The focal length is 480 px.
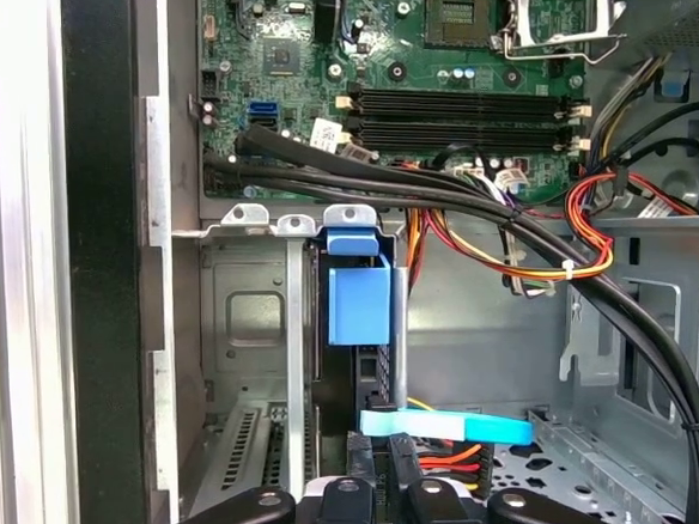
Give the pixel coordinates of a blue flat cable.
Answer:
(449, 427)

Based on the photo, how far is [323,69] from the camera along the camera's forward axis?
0.292 metres

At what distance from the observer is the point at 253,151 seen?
25.3 centimetres

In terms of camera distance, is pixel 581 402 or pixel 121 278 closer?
pixel 121 278

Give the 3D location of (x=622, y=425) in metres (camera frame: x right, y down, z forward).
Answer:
(0.161, 0.096, 0.275)

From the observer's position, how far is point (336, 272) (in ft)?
0.519

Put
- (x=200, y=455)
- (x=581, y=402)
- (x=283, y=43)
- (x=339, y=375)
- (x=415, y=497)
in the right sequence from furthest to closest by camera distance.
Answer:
(x=581, y=402) > (x=283, y=43) > (x=200, y=455) > (x=339, y=375) > (x=415, y=497)

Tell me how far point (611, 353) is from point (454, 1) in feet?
0.776

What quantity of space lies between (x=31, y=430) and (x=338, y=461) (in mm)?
247

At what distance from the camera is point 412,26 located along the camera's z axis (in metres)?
0.296

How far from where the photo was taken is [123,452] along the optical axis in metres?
0.139

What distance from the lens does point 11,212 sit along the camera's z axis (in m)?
0.297

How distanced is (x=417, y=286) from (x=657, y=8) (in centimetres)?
21.0

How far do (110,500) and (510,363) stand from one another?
270 millimetres

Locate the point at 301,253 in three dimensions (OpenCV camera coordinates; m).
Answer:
(-0.016, -0.003, 0.160)

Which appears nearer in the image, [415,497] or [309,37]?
[415,497]

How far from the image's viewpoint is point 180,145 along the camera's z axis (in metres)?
0.245

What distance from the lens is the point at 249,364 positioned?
1.025 ft
